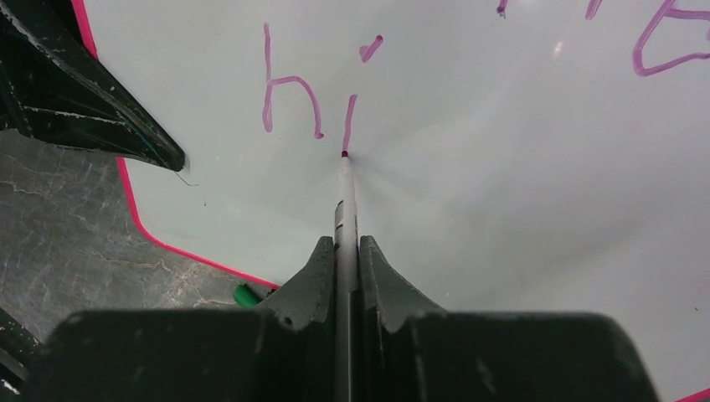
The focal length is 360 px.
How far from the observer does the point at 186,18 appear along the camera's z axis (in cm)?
16.0

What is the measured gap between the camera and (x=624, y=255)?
183 mm

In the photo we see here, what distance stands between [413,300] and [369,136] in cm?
10.8

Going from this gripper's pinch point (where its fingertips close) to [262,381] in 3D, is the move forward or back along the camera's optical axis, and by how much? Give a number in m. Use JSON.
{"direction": "back", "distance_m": 0.113}

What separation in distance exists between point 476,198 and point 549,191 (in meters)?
0.033

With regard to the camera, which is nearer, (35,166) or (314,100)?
(314,100)

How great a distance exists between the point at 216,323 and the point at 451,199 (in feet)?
0.548

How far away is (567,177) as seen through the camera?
0.537ft

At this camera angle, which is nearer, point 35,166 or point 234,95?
point 234,95

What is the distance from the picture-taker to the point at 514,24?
13.1 centimetres

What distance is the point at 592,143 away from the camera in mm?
151

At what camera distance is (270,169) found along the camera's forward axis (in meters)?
0.206

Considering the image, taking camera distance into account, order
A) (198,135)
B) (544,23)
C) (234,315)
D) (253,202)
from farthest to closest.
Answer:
(253,202)
(198,135)
(544,23)
(234,315)

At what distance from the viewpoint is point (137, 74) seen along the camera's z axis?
18.6 cm

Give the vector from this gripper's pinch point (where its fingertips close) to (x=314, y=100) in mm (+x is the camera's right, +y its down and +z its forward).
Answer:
(-17, -65, 22)

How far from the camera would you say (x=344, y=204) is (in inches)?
6.26

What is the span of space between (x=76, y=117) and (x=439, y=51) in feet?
0.660

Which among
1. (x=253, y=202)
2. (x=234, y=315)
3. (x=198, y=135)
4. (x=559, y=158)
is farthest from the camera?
(x=253, y=202)

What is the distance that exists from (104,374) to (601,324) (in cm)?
4.5

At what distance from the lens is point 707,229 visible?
163 mm

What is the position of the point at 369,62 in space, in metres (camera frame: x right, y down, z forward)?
(0.007, -0.060, 0.153)

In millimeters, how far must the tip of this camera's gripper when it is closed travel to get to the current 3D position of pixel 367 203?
58

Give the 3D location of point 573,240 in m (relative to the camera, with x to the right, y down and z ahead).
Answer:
(0.113, 0.020, 0.185)

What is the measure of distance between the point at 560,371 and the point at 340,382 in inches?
2.65

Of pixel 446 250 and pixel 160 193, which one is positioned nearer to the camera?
pixel 446 250

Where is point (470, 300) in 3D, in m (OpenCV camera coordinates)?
(0.076, 0.063, 0.233)

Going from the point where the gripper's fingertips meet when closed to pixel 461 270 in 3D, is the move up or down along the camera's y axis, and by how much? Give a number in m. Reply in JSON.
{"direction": "down", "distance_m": 0.024}
